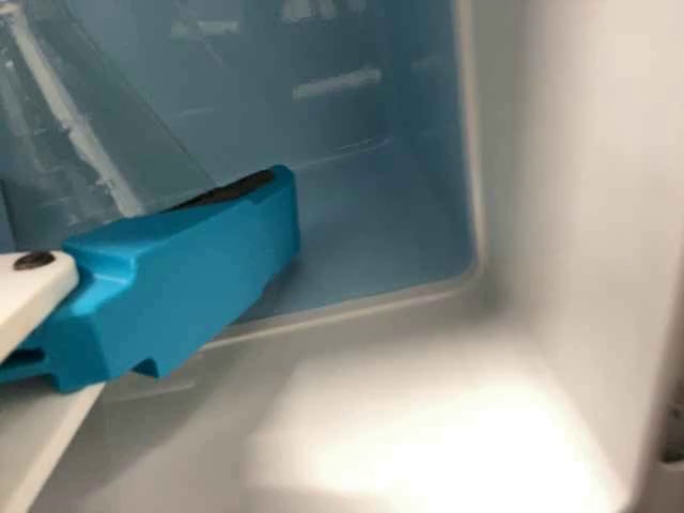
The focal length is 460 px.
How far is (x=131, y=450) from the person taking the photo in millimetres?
131

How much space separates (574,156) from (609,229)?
0.60 inches

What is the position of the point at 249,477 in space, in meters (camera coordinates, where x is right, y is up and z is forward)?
(-0.022, -0.055, 0.117)

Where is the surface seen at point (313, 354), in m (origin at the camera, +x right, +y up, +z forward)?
(-0.008, -0.031, 0.147)

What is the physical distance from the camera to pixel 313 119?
0.251m

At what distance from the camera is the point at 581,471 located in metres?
0.098

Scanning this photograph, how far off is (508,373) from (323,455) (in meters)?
0.054

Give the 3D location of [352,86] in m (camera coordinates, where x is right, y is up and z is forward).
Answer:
(0.008, 0.090, 0.244)

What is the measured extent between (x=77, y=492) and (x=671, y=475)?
136 mm

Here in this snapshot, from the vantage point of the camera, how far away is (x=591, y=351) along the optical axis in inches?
3.53

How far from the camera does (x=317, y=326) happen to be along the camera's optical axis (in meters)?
0.156

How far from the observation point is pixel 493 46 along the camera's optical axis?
113mm

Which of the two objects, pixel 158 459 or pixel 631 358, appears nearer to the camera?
pixel 631 358

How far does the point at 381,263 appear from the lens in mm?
175

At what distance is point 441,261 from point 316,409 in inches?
2.74

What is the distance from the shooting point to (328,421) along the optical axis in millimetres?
126

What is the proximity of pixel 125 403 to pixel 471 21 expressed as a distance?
149mm

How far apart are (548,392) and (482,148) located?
0.068 m

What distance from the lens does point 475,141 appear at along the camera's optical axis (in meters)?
0.138

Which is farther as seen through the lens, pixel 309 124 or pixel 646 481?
pixel 309 124

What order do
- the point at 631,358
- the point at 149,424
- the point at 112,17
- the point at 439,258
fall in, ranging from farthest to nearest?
the point at 112,17 → the point at 439,258 → the point at 149,424 → the point at 631,358

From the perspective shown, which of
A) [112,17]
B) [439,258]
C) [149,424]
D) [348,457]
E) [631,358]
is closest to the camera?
[631,358]

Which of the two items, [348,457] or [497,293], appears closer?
[348,457]
